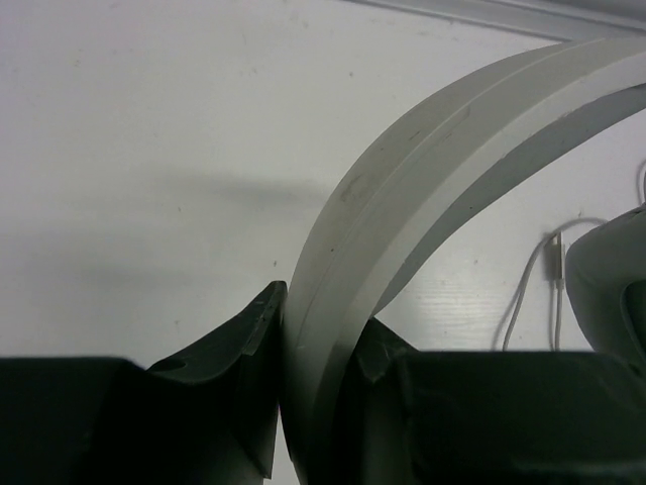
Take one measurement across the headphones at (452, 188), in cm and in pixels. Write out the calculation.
Actual span: about 10.5 cm
Endpoints: (283, 380), (581, 43)
Span in pixels = sqrt((581 - 283)^2 + (380 - 43)^2) = 450 px
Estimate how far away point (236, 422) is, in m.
0.069
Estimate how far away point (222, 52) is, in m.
0.346
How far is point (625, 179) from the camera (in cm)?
39.9
